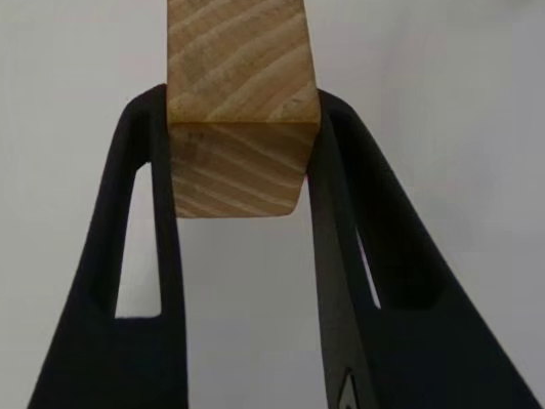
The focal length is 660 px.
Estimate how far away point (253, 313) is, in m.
0.271
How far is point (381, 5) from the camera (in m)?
0.265
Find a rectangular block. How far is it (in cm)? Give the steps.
Location: (241, 76)
Edge pixels: (167, 94), (317, 94)
Apparent size = 317 - 167 = 150 px
Real size: about 2.5 cm
Depth = focal length * real size / apparent size = 660 * 2.5 / 150 = 11.0 cm
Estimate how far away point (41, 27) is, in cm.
27.0
